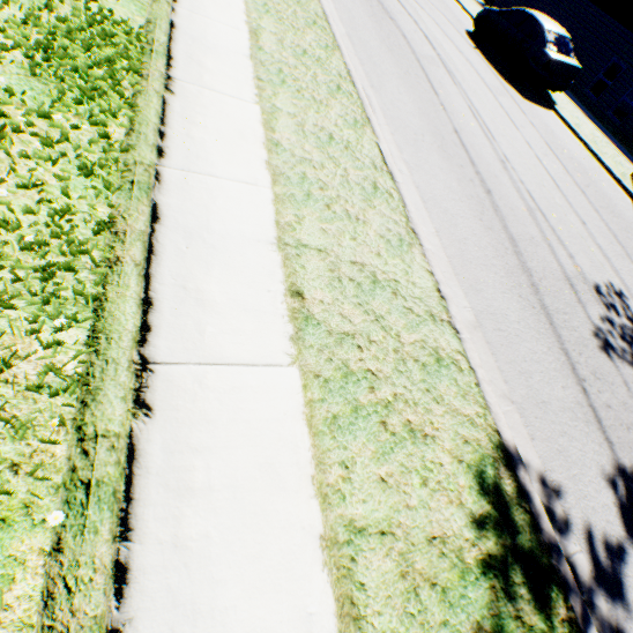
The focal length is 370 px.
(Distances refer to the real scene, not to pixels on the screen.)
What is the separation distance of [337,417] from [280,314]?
1.03 meters

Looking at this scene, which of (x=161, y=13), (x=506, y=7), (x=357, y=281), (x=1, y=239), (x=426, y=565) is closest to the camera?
(x=426, y=565)

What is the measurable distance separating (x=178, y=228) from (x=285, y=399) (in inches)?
73.7

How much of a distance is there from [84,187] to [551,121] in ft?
44.9

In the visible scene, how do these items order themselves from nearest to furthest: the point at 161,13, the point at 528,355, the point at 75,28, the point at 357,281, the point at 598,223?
the point at 357,281 → the point at 528,355 → the point at 75,28 → the point at 161,13 → the point at 598,223

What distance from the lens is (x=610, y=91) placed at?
54.9 feet

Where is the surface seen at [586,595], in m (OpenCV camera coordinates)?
(2.26, 2.33, 2.96)

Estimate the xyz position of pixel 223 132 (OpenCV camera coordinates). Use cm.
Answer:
(-111, -223, 456)

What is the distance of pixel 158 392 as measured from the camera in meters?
2.60

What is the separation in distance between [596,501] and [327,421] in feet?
9.78

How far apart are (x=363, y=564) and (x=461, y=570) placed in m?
0.79

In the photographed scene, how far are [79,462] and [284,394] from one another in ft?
4.43

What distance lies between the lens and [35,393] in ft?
7.99

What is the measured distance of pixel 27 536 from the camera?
80.6 inches

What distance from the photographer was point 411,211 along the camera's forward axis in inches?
201

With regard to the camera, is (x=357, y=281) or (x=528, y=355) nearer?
(x=357, y=281)

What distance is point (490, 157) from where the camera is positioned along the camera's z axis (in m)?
7.71

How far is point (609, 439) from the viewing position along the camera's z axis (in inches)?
162

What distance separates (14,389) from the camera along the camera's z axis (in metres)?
2.35

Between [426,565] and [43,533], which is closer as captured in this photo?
[43,533]

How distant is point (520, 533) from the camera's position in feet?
9.64

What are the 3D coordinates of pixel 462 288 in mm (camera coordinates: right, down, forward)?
(1923, -371, 4747)
